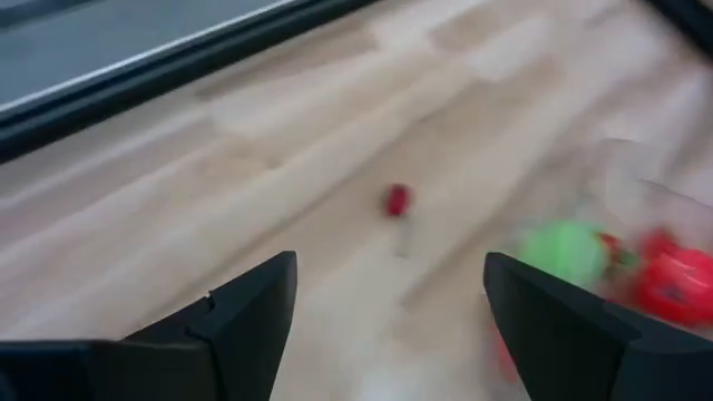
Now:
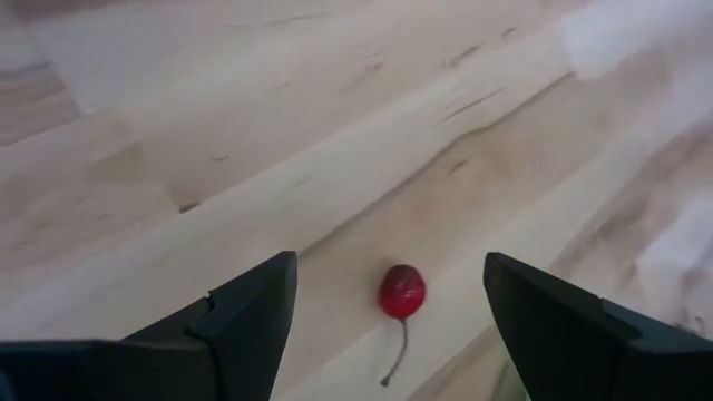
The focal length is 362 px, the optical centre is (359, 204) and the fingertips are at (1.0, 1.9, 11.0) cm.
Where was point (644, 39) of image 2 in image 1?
[535, 54]
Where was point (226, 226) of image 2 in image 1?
[292, 174]
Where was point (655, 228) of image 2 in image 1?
[594, 165]
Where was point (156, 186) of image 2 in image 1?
[258, 159]
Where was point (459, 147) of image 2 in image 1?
[415, 126]
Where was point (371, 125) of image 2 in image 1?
[360, 120]
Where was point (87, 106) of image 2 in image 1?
[229, 128]
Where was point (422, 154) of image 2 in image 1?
[393, 131]
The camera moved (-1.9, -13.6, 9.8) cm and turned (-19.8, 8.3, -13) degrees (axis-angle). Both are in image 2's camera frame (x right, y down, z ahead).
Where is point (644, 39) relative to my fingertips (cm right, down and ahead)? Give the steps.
Same point in image 1: (535, 54)
Lens distortion: small
Without the rotation = (535, 54) rotated by (19.8, -8.3, 13) degrees = (550, -56)
Parallax in y = -56 - 39 = -95 px
Pixels from centre = -56 - 204 = -260 px
Depth = (focal length * move down - pixels from centre * move ahead) / parallax = (362 * (-13.6) - (-260) * 9.8) / (-95) = (-4923.2 - (-2548)) / (-95) = -2375.2 / (-95) = 25.0 cm
Right of the camera: about 20.0 cm
Down from the camera: about -11.5 cm
From the fingertips = (right, down, depth) - fingertips = (20.0, -11.5, 25.0) - (1.0, 1.9, 11.0) = (19.0, -13.4, 14.0) cm
Would closing now pinch that exact spot? no
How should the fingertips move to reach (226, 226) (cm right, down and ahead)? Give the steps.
Same point in image 1: (292, 174)
Lens distortion: small
Without the rotation = (292, 174) rotated by (19.8, -8.3, 13) degrees = (251, 12)
Parallax in y = 12 - 226 = -214 px
Pixels from centre = 12 - 204 = -192 px
Depth = (focal length * move down - pixels from centre * move ahead) / parallax = (362 * (-13.6) - (-192) * 9.8) / (-214) = (-4923.2 - (-1881.6)) / (-214) = -3041.6 / (-214) = 14.2 cm
Right of the camera = (x - centre x) * depth / focal length = (226 - 359) * 14.2 / 362 = -5.2 cm
Down from the camera = (y - centre y) * depth / focal length = (226 - 204) * 14.2 / 362 = 0.9 cm
From the fingertips = (right, down, depth) - fingertips = (-5.2, 0.9, 14.2) - (1.0, 1.9, 11.0) = (-6.2, -1.0, 3.2) cm
Would closing now pinch that exact spot? no
